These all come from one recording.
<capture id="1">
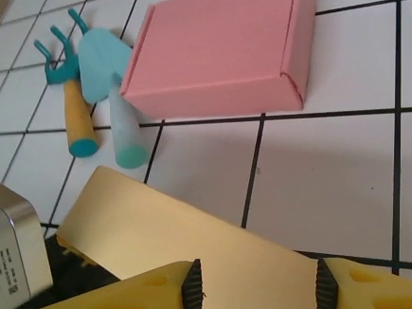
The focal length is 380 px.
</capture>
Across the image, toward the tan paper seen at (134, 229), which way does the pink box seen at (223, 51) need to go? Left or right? Left
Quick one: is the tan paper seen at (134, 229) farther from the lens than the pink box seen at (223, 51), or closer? Closer
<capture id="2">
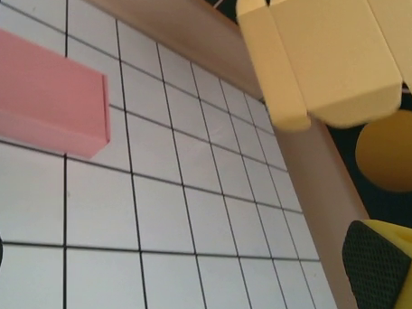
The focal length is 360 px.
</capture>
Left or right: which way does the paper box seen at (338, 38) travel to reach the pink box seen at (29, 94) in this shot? Left
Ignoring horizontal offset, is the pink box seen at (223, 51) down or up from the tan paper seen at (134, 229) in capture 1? Up
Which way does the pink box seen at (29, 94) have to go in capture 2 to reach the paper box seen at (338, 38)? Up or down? Up
